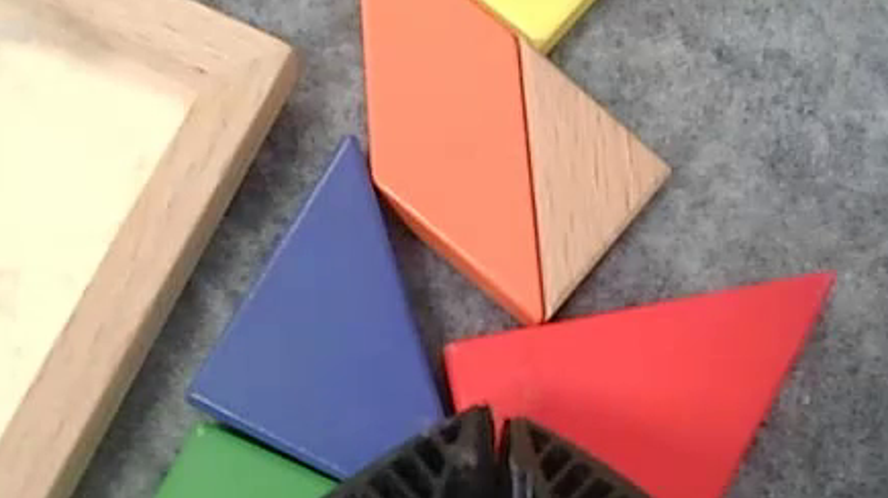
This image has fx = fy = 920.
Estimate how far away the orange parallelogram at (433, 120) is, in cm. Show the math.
Real size ~ 2.6 cm
Opposite edges: (367, 127), (524, 112)
Size in pixels = sqrt((524 - 367)**2 + (127 - 112)**2) = 158 px
Depth = focal length * real size / size in pixels = 920 * 2.6 / 158 = 15.1 cm
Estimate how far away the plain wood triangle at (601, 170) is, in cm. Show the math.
Real size ~ 2.3 cm
Opposite edges: (533, 177), (663, 165)
Size in pixels = sqrt((663 - 533)**2 + (177 - 165)**2) = 131 px
Depth = focal length * real size / size in pixels = 920 * 2.3 / 131 = 16.2 cm
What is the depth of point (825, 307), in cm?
16.4
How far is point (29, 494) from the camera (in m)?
0.127
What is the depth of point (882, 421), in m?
0.160
